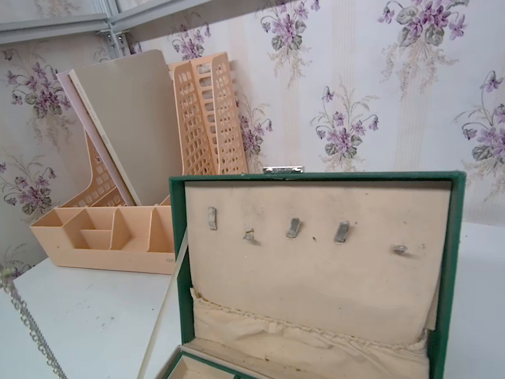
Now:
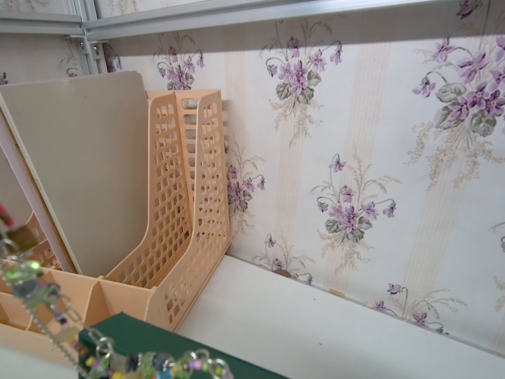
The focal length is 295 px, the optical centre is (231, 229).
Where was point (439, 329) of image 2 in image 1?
hidden
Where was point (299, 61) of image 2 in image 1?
[286, 14]
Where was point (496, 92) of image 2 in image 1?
[440, 7]
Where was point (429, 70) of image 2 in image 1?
[388, 1]
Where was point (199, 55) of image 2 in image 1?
[206, 27]
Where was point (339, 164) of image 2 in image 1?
[330, 95]
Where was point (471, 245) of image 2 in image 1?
[440, 138]
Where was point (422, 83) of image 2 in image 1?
[384, 12]
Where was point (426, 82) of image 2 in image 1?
[387, 10]
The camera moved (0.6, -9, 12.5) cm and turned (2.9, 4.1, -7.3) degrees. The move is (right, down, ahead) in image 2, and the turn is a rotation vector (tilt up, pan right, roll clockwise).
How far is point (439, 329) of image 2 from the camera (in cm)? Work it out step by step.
Match in image 1: hidden, so can't triangulate
Estimated depth ≈ 43.7 cm
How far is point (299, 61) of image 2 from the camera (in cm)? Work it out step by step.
Match in image 1: (286, 14)
Lens distortion: small, but non-square pixels can throw off triangulation
Estimated depth ≈ 42.4 cm
